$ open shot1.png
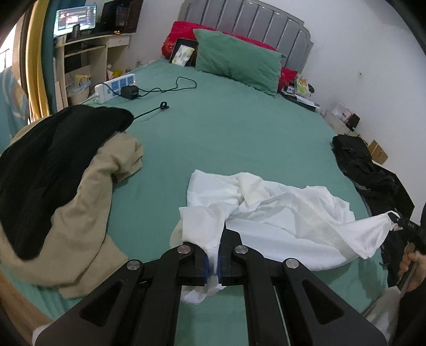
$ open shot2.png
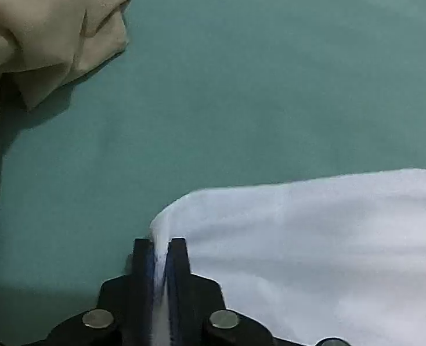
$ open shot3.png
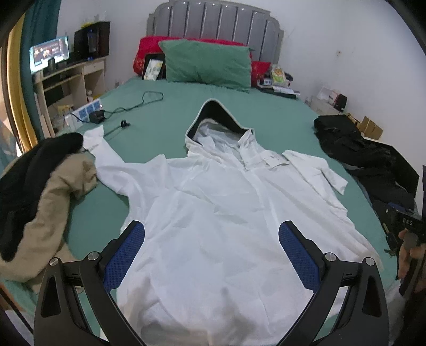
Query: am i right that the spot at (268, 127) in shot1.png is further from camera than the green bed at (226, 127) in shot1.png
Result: Yes
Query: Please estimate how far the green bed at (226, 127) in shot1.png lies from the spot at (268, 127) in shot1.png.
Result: Somewhere around 19.6 cm.
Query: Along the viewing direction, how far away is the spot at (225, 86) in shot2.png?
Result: Approximately 18.2 cm.
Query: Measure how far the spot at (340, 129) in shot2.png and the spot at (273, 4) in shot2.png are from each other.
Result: Around 9.8 cm, point to point.
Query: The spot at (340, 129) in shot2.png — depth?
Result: It's 18.0 cm away.
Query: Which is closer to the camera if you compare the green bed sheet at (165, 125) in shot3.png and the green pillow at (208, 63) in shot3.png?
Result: Going with the green bed sheet.
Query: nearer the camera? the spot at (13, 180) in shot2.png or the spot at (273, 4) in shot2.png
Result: The spot at (13, 180) in shot2.png is in front.
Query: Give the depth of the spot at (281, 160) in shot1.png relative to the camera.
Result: Looks like 45.6 cm.
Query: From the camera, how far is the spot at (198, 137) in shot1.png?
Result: Around 42.8 cm.
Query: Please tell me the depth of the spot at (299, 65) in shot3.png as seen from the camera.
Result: Approximately 146.0 cm.
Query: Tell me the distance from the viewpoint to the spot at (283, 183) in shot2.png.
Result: 16.2 cm or so.
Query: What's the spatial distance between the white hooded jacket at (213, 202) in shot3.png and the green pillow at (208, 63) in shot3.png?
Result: 101.3 cm
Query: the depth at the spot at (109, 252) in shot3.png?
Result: About 6.7 cm from the camera.
